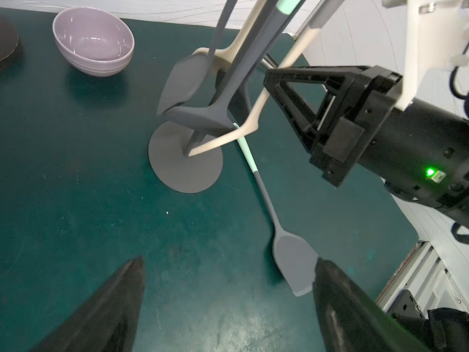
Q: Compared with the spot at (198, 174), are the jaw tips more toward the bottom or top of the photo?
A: The jaw tips are closer to the bottom edge than the spot at (198, 174).
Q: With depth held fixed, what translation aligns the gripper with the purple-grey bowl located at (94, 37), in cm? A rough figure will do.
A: That's 24 centimeters left and 8 centimeters up.
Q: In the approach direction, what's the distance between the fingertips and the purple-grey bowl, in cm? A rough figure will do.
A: About 37 centimeters.
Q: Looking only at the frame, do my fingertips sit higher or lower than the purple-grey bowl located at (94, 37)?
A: In the frame, the fingertips appear lower than the purple-grey bowl located at (94, 37).
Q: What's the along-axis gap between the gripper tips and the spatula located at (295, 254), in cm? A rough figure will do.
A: Around 21 centimeters forward.
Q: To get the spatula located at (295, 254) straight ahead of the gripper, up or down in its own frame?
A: It's down.
